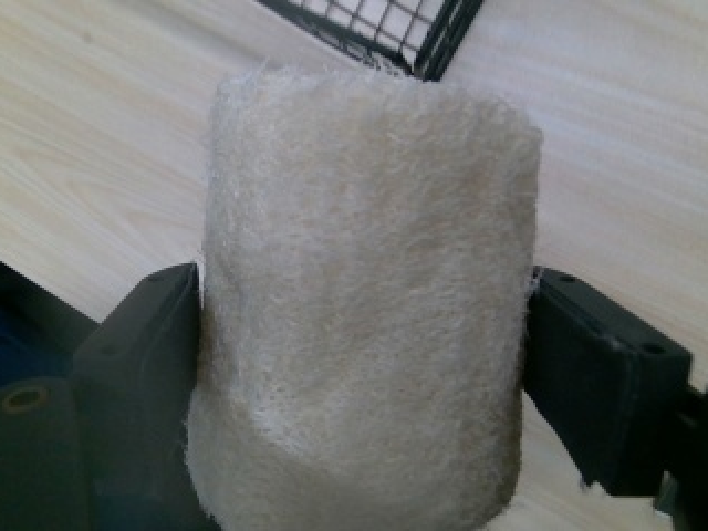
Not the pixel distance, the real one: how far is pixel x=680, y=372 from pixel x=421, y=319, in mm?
35 mm

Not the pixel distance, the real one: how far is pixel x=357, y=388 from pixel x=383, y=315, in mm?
11 mm

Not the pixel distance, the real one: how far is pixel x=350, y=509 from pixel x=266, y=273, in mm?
36 mm

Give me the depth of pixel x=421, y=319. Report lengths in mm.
68 mm

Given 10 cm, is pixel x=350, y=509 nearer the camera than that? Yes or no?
Yes

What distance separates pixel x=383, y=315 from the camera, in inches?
2.6 in

